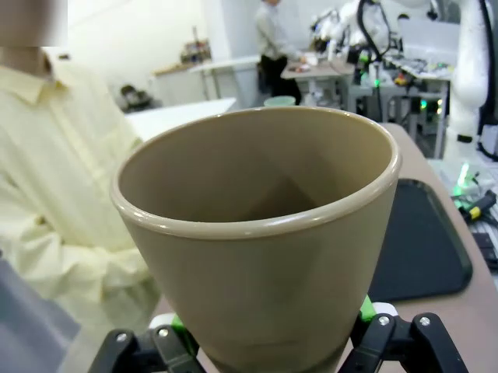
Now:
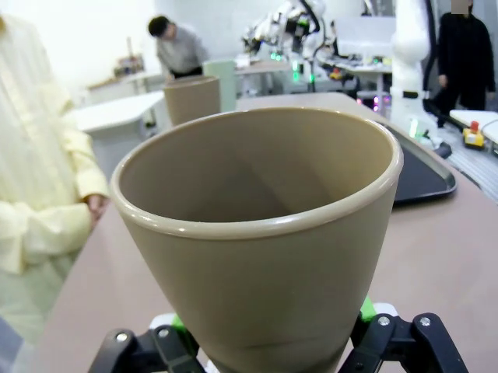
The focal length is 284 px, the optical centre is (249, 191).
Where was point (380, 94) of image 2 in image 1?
[444, 102]
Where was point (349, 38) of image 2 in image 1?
[415, 42]
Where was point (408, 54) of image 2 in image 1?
[465, 100]
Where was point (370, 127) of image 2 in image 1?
on the gripper
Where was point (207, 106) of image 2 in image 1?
hidden
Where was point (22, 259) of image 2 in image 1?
[102, 292]
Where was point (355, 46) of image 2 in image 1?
[420, 51]
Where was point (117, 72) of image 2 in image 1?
[184, 59]
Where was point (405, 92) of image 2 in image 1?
[459, 136]
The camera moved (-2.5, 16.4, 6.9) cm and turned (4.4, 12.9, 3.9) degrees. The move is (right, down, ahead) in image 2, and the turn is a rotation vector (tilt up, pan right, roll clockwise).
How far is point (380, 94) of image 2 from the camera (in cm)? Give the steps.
Same point in image 1: (444, 102)
Lens distortion: too large to triangulate
Estimated depth ≈ 211.4 cm
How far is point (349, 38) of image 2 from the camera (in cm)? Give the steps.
Same point in image 1: (415, 42)
Lens distortion: too large to triangulate
Estimated depth ≈ 203.8 cm
